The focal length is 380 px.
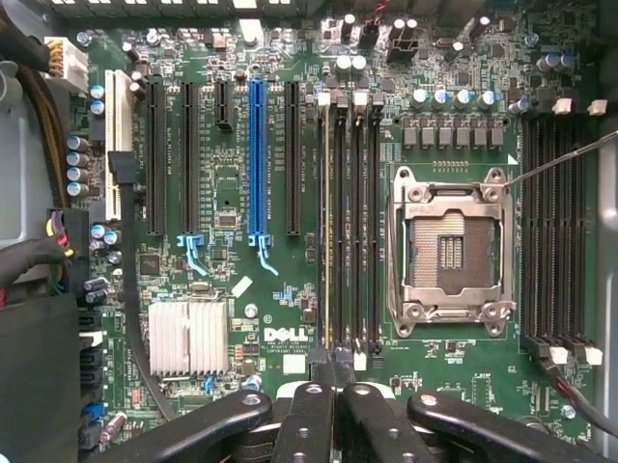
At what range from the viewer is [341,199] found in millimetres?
227

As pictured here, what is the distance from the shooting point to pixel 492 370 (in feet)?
0.76

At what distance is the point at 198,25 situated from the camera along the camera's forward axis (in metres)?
0.23

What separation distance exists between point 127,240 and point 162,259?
23 mm

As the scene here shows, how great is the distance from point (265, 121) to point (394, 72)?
84mm

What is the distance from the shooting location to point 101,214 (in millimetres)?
225

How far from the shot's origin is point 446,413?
3.65 inches

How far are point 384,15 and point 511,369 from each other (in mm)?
230

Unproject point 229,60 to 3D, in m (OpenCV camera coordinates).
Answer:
(-0.047, -0.106, 0.228)

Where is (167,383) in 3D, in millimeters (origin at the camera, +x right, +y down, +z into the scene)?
(-84, 88, 227)

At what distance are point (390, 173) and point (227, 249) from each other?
0.11m

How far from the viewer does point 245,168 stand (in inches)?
9.03

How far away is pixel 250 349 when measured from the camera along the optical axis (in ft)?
0.75

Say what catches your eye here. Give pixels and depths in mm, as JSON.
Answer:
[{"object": "processor socket", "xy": [449, 252], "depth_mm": 228}]

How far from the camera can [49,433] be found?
0.597ft
